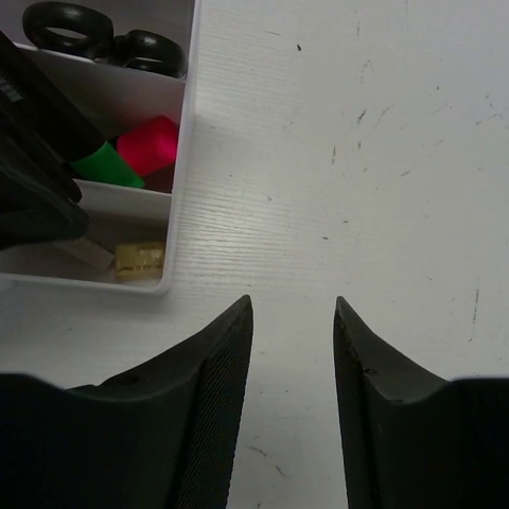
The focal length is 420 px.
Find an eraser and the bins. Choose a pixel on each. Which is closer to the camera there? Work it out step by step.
Eraser: pixel (139, 260), depth ≈ 26.9 cm
Bins: pixel (183, 155), depth ≈ 21.5 cm
Compare the depths: 21.5 < 26.9
Answer: bins
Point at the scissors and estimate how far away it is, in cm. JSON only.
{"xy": [109, 37], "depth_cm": 16.5}
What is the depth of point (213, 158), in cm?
30.9
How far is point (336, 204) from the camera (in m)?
0.33
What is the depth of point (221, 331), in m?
0.11
